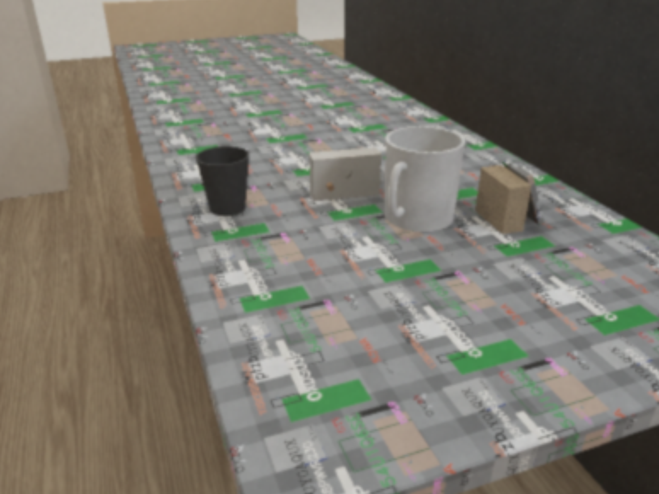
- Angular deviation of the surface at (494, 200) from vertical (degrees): 0
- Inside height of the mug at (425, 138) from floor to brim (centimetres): 10.5
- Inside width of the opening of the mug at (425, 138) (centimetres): 9.2
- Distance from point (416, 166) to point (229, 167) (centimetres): 23.7
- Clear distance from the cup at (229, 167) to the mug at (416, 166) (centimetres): 17.9
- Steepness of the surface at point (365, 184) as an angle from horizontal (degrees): 90
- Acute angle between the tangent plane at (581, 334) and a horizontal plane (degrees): 0
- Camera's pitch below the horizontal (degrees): 30
